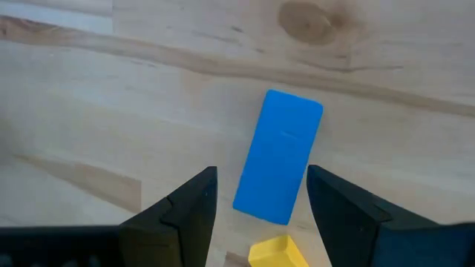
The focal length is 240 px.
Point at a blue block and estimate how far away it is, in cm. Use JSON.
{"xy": [291, 113], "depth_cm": 12.2}
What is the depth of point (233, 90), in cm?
13.4
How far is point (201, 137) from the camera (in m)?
0.15
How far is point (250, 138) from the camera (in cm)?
14.1
